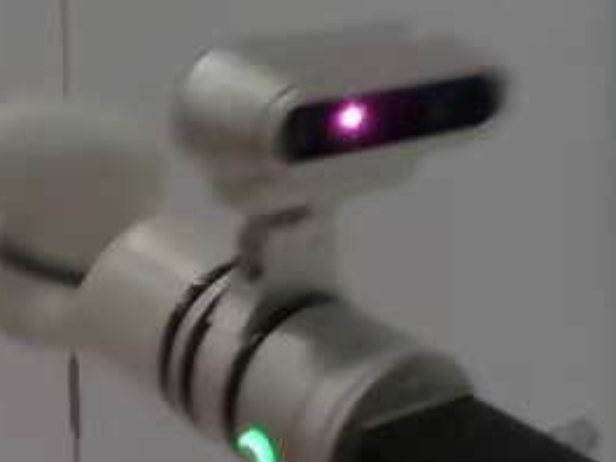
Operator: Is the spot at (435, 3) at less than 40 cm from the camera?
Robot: no
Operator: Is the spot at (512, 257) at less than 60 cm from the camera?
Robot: no
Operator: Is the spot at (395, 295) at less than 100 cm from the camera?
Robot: yes
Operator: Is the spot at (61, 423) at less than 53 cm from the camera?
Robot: no
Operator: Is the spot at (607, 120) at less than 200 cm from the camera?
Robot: yes
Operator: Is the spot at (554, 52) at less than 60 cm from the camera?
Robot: no
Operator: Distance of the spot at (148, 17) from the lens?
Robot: 80.3 cm
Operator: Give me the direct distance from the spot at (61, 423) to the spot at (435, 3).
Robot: 33.1 cm
